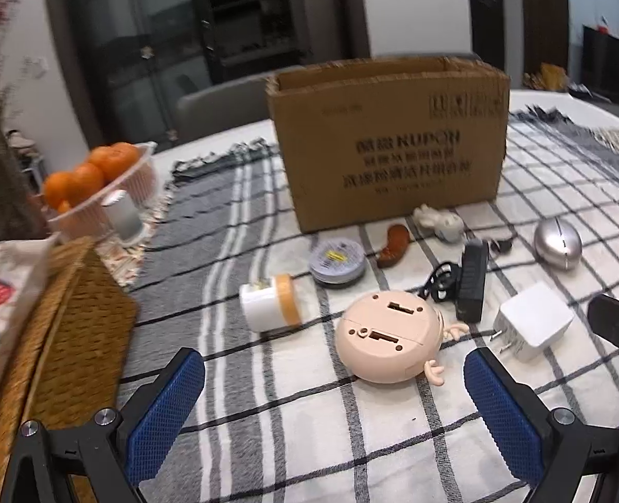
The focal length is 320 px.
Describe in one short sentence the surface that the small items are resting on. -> They are on a table covered with a grey and white checked cloth.
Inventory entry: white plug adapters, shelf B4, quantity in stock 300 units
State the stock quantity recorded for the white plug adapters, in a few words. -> 300 units
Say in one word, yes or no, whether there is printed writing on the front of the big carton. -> Yes
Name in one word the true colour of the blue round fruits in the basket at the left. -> Orange
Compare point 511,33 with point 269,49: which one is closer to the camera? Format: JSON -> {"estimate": "point 511,33"}
